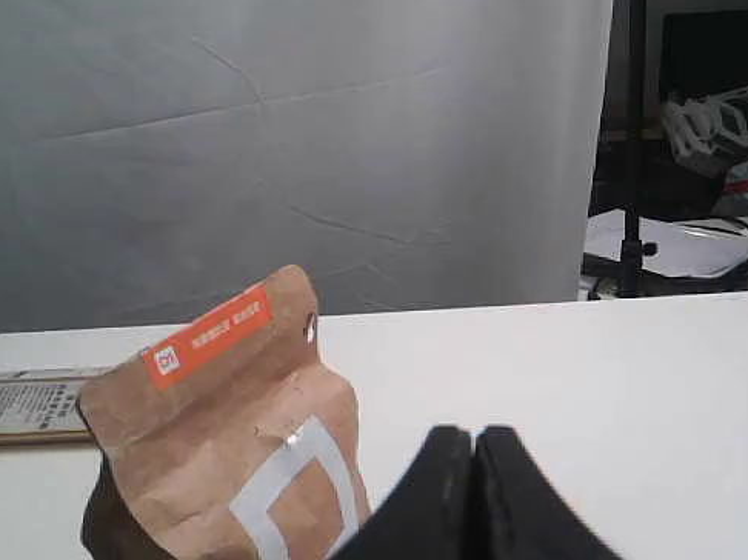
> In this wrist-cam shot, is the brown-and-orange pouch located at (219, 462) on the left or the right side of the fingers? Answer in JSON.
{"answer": "left"}
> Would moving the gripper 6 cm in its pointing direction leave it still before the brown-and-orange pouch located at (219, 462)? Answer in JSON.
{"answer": true}
